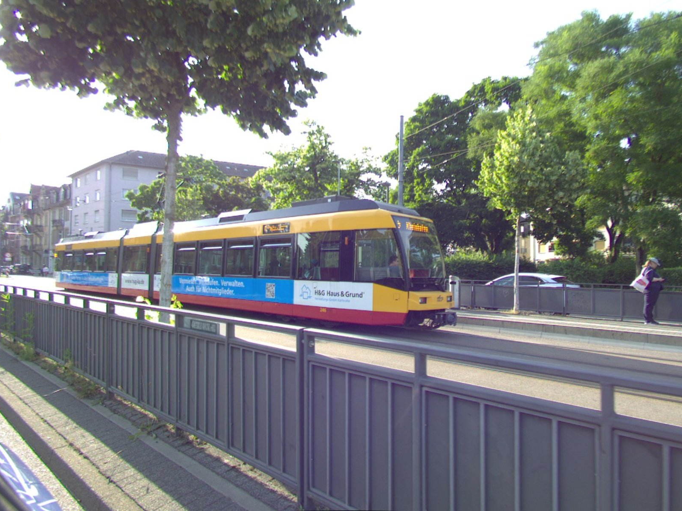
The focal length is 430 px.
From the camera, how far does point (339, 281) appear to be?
10453 millimetres

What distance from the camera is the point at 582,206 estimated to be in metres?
19.0

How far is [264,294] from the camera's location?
1249 centimetres

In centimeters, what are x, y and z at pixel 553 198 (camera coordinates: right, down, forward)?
(602, -157, 1190)

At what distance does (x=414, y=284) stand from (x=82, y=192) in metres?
70.3

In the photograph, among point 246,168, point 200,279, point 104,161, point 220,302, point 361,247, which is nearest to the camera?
point 361,247

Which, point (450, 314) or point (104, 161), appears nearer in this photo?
point (450, 314)

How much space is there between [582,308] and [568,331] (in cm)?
288

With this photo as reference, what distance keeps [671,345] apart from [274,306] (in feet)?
30.4

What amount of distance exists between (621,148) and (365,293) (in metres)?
12.6

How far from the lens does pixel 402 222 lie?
9.76 m

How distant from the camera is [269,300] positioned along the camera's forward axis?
12.3 meters

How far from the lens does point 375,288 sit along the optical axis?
9.90 m

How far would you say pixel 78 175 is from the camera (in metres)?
66.6

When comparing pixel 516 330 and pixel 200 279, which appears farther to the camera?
pixel 200 279

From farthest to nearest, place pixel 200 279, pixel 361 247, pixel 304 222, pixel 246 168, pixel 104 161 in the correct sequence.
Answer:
pixel 246 168 > pixel 104 161 > pixel 200 279 > pixel 304 222 > pixel 361 247

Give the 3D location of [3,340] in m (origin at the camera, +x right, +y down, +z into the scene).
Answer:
(-5.83, 1.42, 7.47)

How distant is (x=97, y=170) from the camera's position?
201ft

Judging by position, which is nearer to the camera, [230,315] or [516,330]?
[516,330]

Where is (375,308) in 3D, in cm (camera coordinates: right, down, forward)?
(81, 121, 988)

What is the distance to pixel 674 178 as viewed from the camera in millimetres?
15692

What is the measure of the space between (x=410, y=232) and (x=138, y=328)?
6.31 metres

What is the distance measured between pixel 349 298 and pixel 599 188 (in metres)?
13.9
